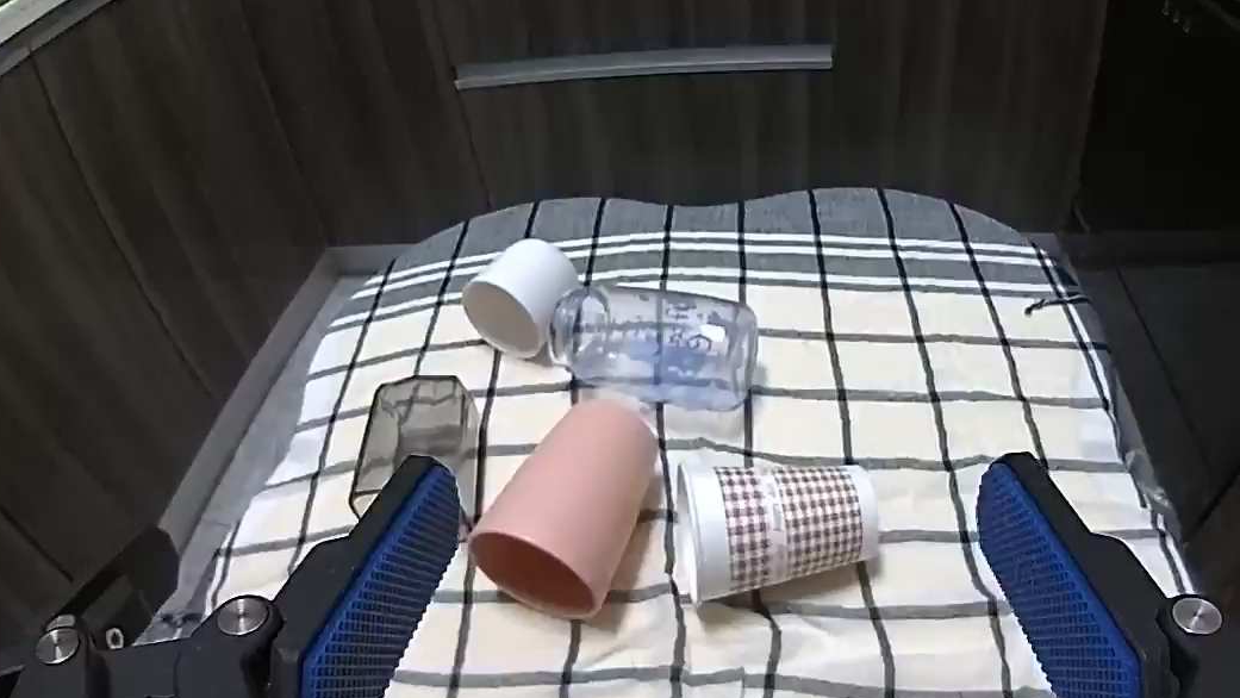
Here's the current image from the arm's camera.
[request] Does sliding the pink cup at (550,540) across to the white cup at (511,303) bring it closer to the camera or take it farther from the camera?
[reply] farther
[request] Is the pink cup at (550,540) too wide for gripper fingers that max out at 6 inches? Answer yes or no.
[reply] no
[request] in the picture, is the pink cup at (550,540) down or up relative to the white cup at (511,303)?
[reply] down
